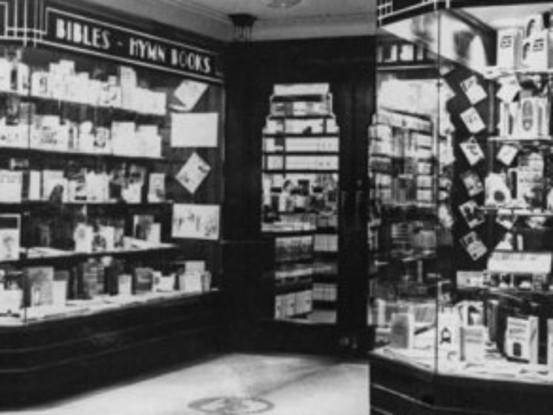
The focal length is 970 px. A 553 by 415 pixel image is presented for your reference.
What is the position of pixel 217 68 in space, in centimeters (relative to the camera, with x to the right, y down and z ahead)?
(-58, -138, 958)

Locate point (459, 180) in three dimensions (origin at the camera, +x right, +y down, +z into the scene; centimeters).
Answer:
(104, -16, 566)

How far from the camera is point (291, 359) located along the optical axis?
906 centimetres

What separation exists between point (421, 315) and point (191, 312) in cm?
329

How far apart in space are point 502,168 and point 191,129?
4.19 metres

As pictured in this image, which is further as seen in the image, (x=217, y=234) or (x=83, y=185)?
(x=217, y=234)

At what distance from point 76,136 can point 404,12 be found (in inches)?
124

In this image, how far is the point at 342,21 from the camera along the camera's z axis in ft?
30.4

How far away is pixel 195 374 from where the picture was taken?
8.12 meters

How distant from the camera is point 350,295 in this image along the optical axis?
30.5 ft

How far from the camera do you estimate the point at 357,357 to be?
362 inches

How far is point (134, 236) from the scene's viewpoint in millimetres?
8531

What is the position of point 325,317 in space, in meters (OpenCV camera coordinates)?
(0.46, 1.05, 9.38)

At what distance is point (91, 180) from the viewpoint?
306 inches

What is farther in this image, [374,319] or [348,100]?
[348,100]

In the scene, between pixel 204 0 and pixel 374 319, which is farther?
pixel 204 0

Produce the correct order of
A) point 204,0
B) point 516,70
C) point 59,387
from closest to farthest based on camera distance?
1. point 516,70
2. point 59,387
3. point 204,0

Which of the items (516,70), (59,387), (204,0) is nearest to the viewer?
(516,70)

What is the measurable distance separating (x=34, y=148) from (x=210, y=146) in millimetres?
2596

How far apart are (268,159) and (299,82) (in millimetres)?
818

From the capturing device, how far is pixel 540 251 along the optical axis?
5465 millimetres

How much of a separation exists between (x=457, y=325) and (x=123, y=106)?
3823 mm

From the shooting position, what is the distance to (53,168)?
7.37m
